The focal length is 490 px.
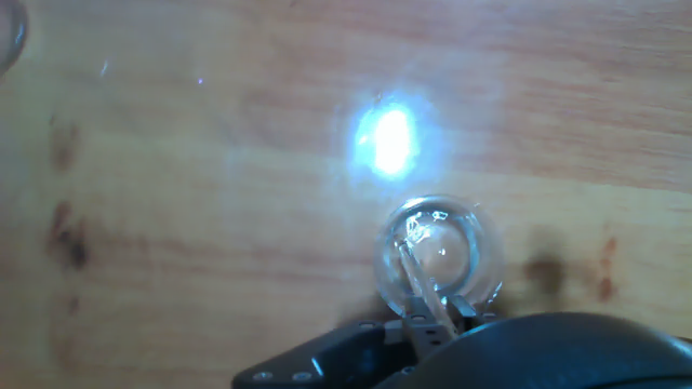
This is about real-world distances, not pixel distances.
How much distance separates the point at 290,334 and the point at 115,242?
17.2 cm

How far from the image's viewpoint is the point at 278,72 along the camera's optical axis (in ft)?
1.365

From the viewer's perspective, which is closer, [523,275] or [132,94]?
[523,275]

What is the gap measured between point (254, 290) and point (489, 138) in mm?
233

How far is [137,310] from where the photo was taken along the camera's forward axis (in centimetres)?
42.4

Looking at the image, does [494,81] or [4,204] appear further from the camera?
[4,204]

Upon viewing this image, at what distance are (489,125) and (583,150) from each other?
3.03 inches

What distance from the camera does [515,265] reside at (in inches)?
15.70

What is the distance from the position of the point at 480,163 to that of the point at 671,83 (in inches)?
6.37

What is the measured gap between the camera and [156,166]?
0.425 meters

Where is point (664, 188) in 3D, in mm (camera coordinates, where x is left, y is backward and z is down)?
(-247, -390, -6)

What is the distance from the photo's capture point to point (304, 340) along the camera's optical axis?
0.411 m

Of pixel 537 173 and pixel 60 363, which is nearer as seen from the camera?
pixel 537 173

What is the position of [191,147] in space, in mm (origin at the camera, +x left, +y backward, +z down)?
(139, -422, -42)

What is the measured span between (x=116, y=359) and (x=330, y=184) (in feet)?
0.785

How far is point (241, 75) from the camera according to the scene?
41.9 centimetres

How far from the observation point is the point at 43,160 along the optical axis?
433 millimetres

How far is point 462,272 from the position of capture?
399mm

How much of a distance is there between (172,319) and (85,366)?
88 mm

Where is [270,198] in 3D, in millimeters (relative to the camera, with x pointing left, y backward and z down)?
(70, -416, 1)

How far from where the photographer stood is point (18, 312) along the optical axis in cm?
43.2
